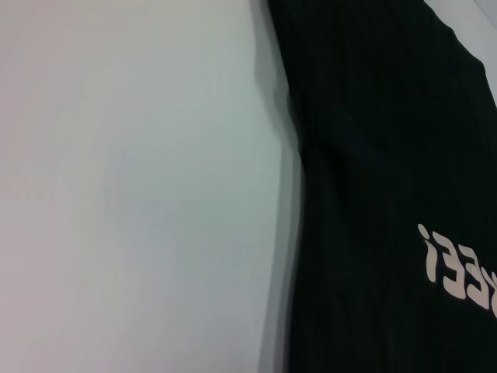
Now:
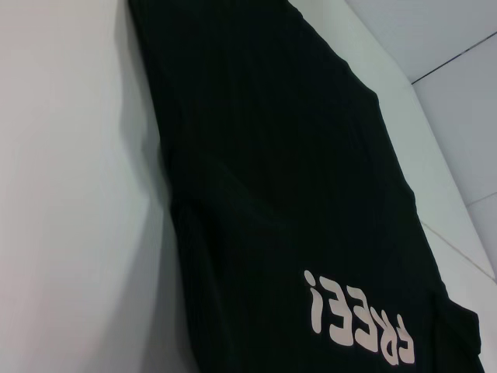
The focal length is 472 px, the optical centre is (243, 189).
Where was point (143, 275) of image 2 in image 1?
[282, 204]
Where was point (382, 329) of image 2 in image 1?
[493, 289]
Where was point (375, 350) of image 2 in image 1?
[486, 307]
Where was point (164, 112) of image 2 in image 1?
[291, 64]
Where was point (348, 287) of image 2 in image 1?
[459, 245]
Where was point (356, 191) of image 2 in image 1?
[465, 156]
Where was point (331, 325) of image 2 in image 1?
[445, 277]
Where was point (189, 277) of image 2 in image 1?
[319, 211]
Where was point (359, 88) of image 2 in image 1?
[465, 55]
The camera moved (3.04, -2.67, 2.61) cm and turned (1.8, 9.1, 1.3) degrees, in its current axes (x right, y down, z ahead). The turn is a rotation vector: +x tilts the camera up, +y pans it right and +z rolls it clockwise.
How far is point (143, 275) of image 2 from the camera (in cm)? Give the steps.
In image 1: (282, 204)
Lens distortion: small
Corrected for the turn = (282, 204) rotated by (-1.8, -9.1, -1.3) degrees = (207, 219)
Parallax in x = 207 − 143 = 64 px
Pixels from centre = 207 − 243 = -36 px
Depth = (focal length × move right − pixels from centre × move ahead) / parallax = (472 × 3.04 − (-36) × 2.61) / 64 = (1434.88 − (-93.96)) / 64 = 1528.84 / 64 = 23.9 cm
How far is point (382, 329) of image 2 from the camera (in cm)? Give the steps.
In image 1: (493, 289)
Lens distortion: small
Corrected for the turn = (493, 289) rotated by (-1.8, -9.1, -1.3) degrees = (407, 293)
Parallax in y = 293 − 329 = -36 px
Pixels from centre = 293 − 189 = 104 px
Depth = (focal length × move down − pixels from centre × move ahead) / parallax = (472 × (-2.67) − 104 × 2.61) / (-36) = (-1260.24 − 271.44) / (-36) = -1531.68 / (-36) = 42.5 cm
